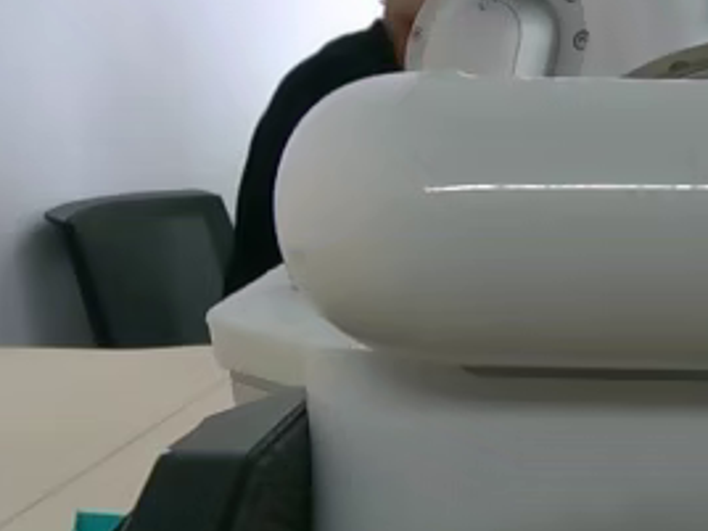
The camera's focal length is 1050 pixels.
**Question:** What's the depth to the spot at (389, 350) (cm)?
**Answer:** 8.4 centimeters

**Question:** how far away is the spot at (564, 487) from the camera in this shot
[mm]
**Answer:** 81 millimeters

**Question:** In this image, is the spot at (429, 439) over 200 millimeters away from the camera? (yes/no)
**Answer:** no

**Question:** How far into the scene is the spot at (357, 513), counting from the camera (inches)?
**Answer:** 3.4 inches

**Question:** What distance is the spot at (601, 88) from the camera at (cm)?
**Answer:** 8.2 centimeters

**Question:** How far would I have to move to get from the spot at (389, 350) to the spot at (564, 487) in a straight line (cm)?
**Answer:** 1.8 centimeters

